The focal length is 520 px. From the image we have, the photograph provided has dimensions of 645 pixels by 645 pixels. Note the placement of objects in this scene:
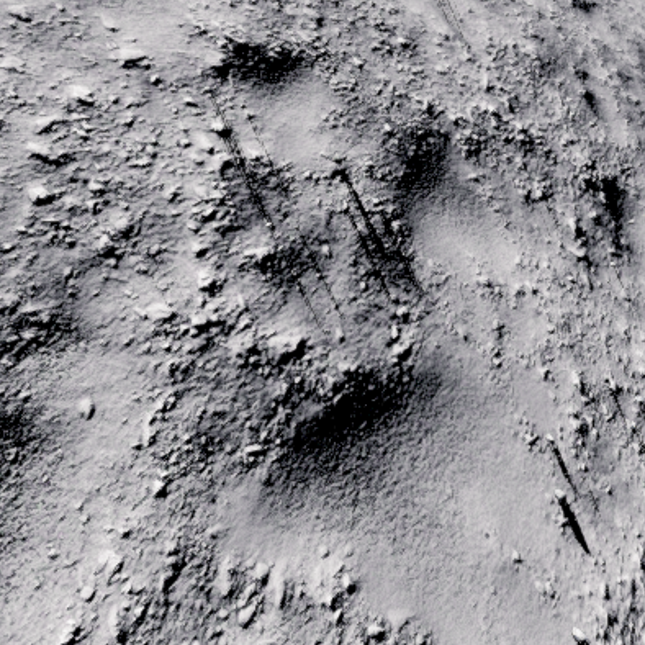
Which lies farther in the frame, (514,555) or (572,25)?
(572,25)

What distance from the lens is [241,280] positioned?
2.22 m

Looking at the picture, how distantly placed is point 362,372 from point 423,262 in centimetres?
83

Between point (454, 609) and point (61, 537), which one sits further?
point (454, 609)

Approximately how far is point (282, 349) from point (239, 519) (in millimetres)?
662

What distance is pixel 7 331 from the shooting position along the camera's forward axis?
5.40ft

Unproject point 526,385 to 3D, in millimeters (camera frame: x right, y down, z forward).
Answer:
(1070, 313, 2995)

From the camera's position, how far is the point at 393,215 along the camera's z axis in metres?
2.93

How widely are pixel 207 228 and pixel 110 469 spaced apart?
1.03 m

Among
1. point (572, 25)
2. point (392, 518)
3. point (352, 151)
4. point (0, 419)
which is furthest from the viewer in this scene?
point (572, 25)

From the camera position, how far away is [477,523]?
247 cm

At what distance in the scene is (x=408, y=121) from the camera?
3.32 m

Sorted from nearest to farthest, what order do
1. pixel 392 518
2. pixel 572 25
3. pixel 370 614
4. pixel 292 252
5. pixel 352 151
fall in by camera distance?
pixel 370 614 < pixel 392 518 < pixel 292 252 < pixel 352 151 < pixel 572 25

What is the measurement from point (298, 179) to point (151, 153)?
30.3 inches

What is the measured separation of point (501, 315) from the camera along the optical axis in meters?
3.11

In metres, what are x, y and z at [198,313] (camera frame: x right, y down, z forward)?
(-0.50, -0.04, 2.06)

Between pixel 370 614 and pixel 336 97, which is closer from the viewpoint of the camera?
pixel 370 614

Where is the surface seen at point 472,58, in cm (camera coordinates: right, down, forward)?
(121, -216, 415)

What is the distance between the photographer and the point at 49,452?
1.61 m

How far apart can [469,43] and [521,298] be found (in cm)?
237

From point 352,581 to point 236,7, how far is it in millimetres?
2894

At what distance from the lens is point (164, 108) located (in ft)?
7.46

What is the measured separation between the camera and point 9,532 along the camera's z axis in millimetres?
1497
